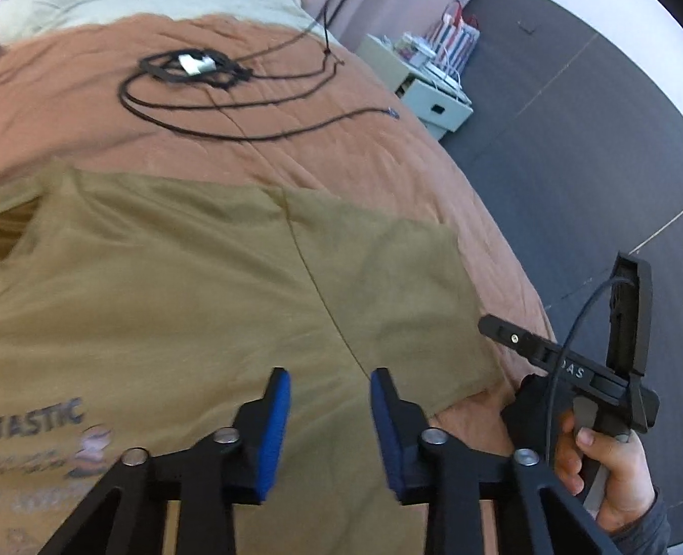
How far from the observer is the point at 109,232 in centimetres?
16.3

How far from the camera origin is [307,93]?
1.067ft

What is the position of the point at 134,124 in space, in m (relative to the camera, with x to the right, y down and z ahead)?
(-0.176, -0.136, 0.201)

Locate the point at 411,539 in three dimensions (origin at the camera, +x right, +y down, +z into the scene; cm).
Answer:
(5.1, 17.5, 15.0)

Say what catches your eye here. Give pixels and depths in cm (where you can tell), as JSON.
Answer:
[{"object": "rust-orange quilted blanket", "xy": [273, 147], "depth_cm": 25.9}, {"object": "coiled black cable", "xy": [203, 81]}]

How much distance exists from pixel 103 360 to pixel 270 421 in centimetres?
12.0

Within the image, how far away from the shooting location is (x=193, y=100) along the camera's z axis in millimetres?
241

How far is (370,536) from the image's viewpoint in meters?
0.143

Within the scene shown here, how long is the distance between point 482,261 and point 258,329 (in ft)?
0.926

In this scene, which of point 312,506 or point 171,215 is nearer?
point 312,506

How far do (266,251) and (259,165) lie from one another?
8.5cm

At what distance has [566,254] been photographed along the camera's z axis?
975 mm

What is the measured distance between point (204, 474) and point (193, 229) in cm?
17.3

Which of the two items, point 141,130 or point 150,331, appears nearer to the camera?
point 150,331

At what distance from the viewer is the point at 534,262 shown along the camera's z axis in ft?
3.603

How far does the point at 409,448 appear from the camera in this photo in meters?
0.075

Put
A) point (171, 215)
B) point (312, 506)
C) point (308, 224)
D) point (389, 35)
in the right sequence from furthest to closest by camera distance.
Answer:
point (389, 35), point (308, 224), point (171, 215), point (312, 506)

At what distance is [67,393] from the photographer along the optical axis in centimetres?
10.9
